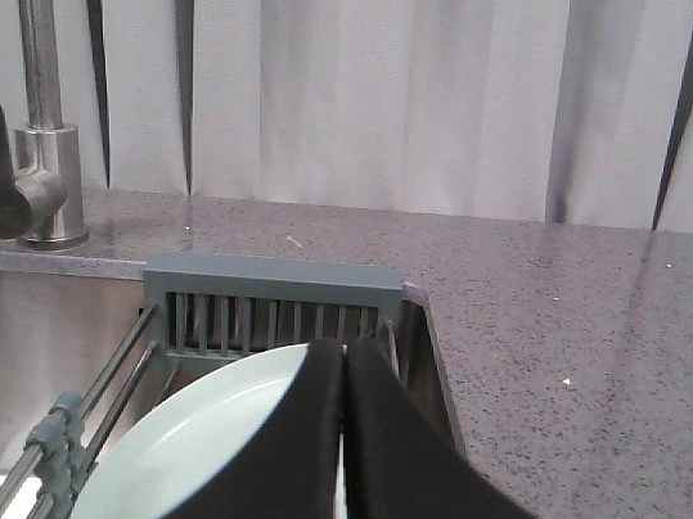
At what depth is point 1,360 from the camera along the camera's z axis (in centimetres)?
49.5

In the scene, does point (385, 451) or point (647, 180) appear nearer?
point (385, 451)

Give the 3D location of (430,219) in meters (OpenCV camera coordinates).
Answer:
(0.082, -0.040, 0.618)

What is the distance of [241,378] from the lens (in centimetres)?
41.4

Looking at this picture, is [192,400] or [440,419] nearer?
[440,419]

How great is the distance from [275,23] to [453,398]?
1.305 feet

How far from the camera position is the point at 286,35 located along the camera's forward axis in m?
0.59

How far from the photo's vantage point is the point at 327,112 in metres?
0.61

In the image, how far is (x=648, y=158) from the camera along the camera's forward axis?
2.019 feet

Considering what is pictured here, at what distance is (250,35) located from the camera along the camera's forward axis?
0.57 metres

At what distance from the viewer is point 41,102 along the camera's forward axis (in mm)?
458

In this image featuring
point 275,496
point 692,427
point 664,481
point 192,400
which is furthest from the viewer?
point 192,400

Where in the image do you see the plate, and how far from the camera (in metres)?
(180, 464), 0.365 metres

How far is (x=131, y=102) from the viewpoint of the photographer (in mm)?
593

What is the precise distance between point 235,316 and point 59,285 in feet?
0.43

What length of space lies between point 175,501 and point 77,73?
1.371 feet

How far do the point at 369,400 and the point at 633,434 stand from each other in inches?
11.31

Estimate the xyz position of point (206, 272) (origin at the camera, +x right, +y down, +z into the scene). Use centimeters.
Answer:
(-10.3, 1.0, 46.8)
